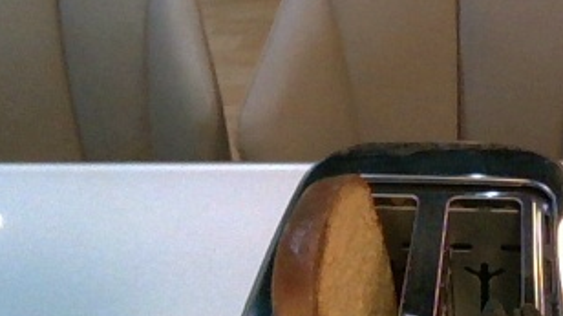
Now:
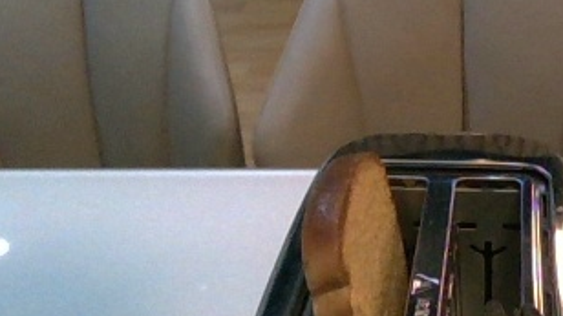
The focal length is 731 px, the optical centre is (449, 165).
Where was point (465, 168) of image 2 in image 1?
[459, 185]
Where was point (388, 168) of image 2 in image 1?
[374, 186]
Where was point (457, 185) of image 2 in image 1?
[451, 204]
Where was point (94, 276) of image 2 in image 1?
[66, 282]
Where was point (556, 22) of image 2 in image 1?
[557, 4]
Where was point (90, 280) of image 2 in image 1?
[62, 286]
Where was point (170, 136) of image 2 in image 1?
[152, 123]
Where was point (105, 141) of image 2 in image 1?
[83, 129]
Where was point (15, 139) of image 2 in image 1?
out of view
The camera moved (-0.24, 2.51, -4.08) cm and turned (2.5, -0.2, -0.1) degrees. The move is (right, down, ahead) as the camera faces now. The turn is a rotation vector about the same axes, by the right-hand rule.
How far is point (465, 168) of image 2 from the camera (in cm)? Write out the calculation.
In image 1: (459, 185)
Lens distortion: small
With the camera's turn undone = (459, 185) rotated by (-2.5, 0.2, 0.1) degrees = (462, 217)
Parallax in y = 217 − 168 = 49 px
Pixels from centre = 217 − 165 = 52 px
Depth = (focal length × move down − pixels from centre × move ahead) / parallax = (731 × 2.51 − 52 × (-4.08)) / 49 = (1834.81 − (-212.16)) / 49 = 2046.97 / 49 = 41.8 cm
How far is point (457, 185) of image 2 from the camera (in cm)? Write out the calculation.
In image 1: (451, 204)
Lens distortion: small
With the camera's turn undone = (451, 204) rotated by (-2.5, 0.2, 0.1) degrees = (453, 236)
Parallax in y = 236 − 185 = 51 px
Pixels from centre = 236 − 165 = 71 px
Depth = (focal length × move down − pixels from centre × move ahead) / parallax = (731 × 2.51 − 71 × (-4.08)) / 51 = (1834.81 − (-289.68)) / 51 = 2124.49 / 51 = 41.7 cm
